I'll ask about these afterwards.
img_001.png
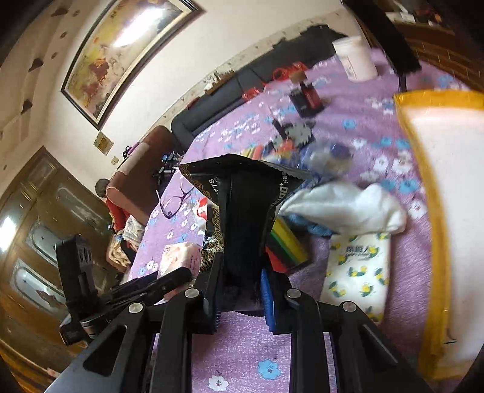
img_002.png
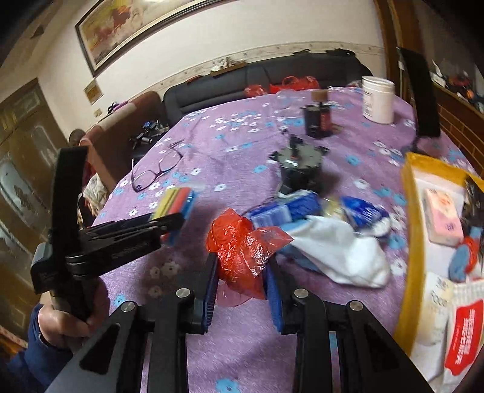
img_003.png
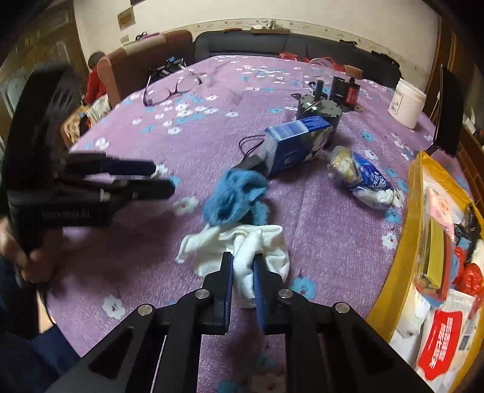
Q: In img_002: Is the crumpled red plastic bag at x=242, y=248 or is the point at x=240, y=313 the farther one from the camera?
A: the point at x=240, y=313
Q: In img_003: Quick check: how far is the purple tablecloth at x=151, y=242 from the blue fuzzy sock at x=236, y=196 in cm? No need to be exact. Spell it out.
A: nine centimetres
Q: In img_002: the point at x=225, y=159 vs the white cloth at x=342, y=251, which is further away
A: the point at x=225, y=159
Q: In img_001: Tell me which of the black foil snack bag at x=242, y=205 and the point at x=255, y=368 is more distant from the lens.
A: the point at x=255, y=368
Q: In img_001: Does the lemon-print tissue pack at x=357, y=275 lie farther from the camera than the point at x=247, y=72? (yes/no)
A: no
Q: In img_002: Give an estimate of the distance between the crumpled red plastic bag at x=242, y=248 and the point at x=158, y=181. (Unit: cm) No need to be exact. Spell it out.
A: thirty-two centimetres
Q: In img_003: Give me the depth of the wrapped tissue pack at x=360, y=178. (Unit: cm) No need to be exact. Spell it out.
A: fifteen centimetres
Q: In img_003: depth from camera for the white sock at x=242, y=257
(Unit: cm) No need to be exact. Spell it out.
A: eleven centimetres
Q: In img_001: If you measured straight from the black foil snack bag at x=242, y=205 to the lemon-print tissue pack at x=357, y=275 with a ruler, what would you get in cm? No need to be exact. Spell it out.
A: ten centimetres
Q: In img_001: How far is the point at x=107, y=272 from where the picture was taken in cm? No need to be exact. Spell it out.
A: two hundred thirty centimetres
